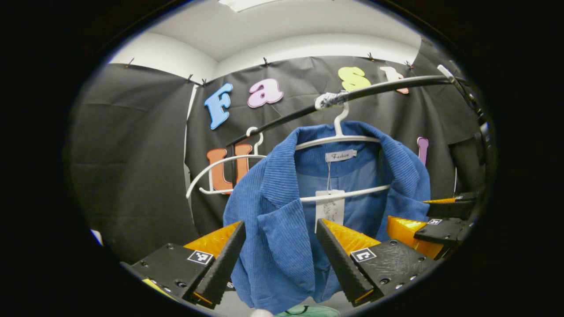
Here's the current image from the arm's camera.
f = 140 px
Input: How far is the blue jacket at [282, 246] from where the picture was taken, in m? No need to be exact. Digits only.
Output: 0.15
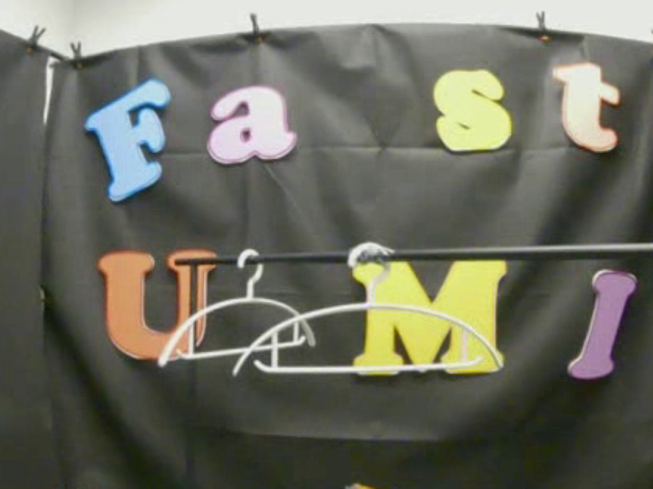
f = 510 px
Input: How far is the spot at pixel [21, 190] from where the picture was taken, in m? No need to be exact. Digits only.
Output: 1.03
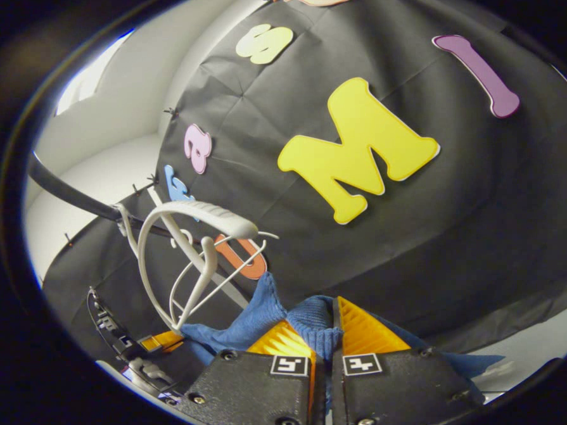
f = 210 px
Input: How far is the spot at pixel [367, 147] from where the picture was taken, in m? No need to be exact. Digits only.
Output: 0.41
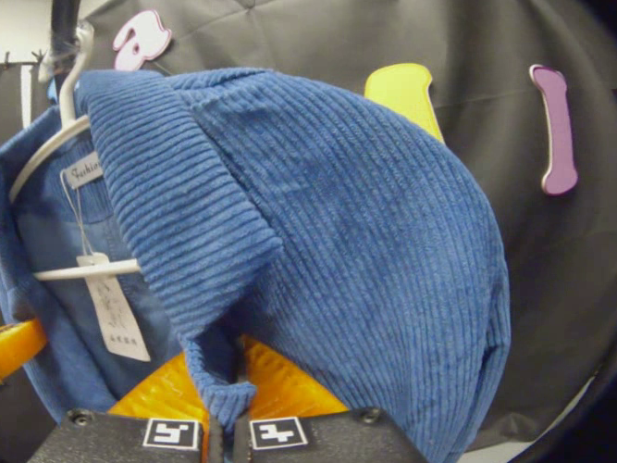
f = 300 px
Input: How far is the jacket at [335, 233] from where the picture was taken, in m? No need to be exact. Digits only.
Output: 0.10
